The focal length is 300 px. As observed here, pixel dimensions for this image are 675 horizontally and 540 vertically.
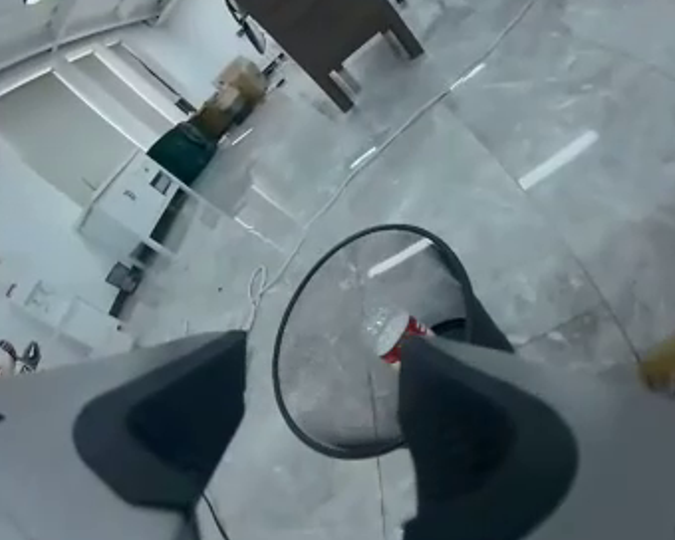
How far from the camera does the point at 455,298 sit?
44.4cm

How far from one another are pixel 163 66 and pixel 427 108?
5484 millimetres

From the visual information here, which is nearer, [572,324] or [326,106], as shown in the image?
[572,324]

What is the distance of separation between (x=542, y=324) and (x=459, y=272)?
0.264m

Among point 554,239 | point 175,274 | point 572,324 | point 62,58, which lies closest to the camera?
point 572,324

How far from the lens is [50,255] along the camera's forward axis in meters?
2.105

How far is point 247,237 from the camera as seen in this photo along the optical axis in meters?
1.263

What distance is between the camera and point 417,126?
822mm

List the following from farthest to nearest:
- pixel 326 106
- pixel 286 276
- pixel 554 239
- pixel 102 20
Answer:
pixel 102 20, pixel 326 106, pixel 286 276, pixel 554 239

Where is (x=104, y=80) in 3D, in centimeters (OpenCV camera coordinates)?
(-336.5, -250.3, 299.6)

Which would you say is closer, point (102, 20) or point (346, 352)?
point (346, 352)

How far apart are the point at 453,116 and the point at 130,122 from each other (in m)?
4.287

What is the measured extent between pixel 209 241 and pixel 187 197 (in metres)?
1.758

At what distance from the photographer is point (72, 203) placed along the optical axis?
2376mm

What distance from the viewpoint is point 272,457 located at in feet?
2.014

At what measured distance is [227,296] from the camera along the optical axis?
1.112 meters

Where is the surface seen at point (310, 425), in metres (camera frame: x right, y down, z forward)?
(-0.027, 0.166, 0.316)

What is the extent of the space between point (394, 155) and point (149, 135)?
4.085 metres

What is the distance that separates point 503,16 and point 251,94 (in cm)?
335.8

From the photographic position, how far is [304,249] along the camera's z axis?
0.916 metres

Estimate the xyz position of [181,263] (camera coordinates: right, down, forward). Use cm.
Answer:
(-97.7, -1.1, 178.4)

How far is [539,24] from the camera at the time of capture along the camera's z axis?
62.1 centimetres

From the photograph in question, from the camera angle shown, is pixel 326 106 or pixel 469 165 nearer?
pixel 469 165
